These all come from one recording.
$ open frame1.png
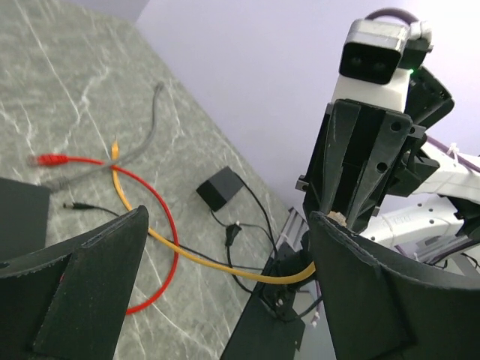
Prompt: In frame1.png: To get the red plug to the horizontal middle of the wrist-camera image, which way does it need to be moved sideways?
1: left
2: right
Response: 2

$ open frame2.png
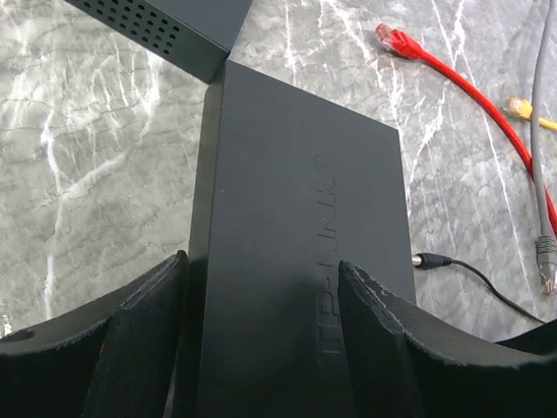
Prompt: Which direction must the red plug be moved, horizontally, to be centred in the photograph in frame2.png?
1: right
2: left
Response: 2

